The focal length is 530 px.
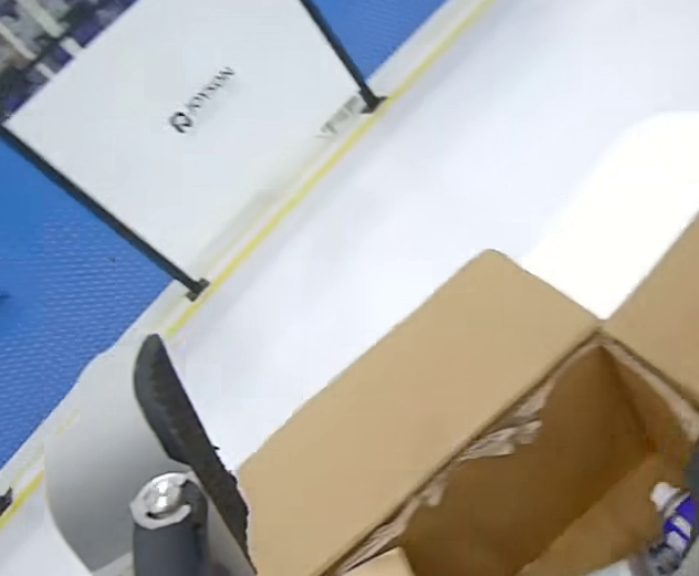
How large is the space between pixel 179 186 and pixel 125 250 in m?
0.404

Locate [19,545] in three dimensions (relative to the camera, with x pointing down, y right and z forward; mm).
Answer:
(1101, -1422, 2354)

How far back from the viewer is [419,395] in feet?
1.112

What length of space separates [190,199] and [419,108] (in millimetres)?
1235

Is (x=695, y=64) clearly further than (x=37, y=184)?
No

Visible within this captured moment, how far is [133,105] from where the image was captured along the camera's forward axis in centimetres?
265.5

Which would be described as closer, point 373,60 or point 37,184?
point 37,184

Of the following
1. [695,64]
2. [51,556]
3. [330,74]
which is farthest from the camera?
[330,74]

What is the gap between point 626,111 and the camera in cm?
177.6

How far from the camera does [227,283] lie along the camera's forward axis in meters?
2.801

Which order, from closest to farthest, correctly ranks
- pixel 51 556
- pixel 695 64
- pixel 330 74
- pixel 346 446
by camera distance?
pixel 346 446 → pixel 695 64 → pixel 51 556 → pixel 330 74

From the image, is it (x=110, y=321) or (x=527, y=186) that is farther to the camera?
(x=110, y=321)

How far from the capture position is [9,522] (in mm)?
2555

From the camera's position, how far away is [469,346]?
340 mm

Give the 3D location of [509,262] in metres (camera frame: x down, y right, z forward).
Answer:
(-0.019, 0.112, 0.368)

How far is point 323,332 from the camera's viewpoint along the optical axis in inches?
79.21

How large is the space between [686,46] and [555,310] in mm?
2037

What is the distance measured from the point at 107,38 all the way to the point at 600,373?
2.757m

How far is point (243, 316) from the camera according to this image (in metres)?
2.465

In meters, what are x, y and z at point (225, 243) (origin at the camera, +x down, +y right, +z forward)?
(-0.225, -0.645, 3.001)

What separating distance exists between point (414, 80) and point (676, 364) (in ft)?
10.066

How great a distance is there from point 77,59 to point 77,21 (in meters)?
0.185

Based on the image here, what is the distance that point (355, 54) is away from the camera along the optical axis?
3.068m
